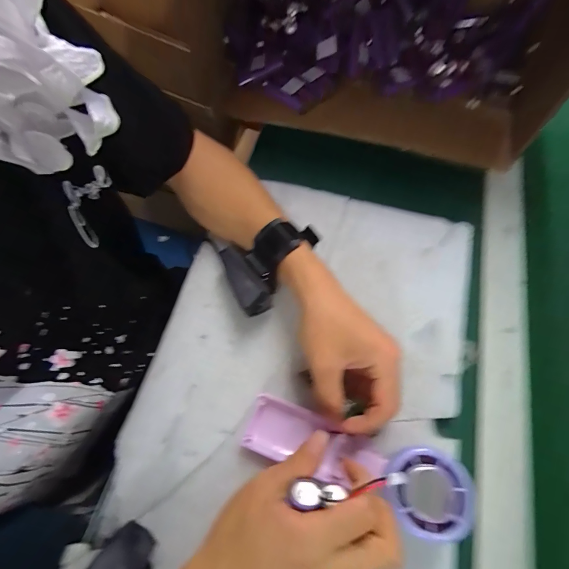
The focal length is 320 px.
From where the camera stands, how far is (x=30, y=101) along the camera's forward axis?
195 millimetres

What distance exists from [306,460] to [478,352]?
212mm

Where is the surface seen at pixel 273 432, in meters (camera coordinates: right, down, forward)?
(-0.009, 0.126, 0.274)

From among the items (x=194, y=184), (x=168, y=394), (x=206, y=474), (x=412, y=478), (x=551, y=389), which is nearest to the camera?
(x=412, y=478)

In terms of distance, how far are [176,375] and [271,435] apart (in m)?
0.101

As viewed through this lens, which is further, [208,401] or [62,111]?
[208,401]

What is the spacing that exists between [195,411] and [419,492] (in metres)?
0.184

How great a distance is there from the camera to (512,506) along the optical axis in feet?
0.859

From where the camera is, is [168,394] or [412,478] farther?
[168,394]

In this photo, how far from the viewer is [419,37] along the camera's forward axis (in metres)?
0.417

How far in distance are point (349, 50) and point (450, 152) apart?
19.3cm

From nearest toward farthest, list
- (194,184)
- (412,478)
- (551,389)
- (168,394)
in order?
(412,478) → (168,394) → (194,184) → (551,389)

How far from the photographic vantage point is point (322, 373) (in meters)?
0.244

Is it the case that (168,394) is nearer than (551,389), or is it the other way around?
(168,394)

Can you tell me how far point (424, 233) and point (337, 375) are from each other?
20.5 centimetres

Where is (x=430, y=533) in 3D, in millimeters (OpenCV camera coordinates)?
(94, 160, 207)

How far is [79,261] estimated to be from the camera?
267mm

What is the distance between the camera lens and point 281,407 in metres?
0.278

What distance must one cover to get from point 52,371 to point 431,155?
0.476 meters

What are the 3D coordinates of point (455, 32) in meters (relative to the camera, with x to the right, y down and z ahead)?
(0.244, -0.359, 0.460)

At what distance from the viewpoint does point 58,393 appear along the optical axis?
10.14 inches

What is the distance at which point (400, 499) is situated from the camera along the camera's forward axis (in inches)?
8.59

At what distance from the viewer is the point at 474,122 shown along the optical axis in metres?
0.441
